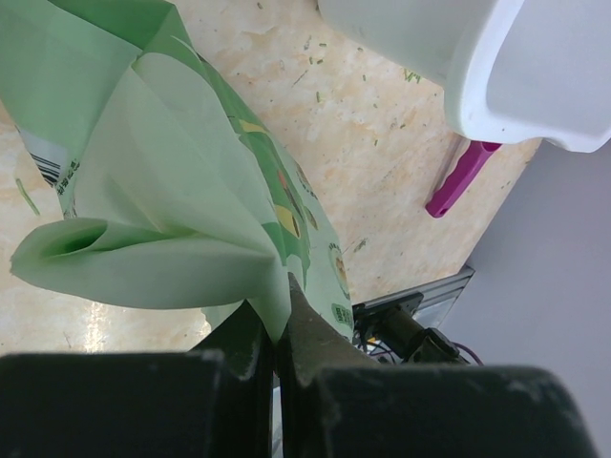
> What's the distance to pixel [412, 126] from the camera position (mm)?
448 mm
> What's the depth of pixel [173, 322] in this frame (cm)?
37.2 cm
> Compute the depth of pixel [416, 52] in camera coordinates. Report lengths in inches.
8.5 in
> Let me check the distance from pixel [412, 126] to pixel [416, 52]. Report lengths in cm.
23.9 cm
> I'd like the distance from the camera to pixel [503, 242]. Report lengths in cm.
86.9 cm
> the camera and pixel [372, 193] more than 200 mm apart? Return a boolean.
true
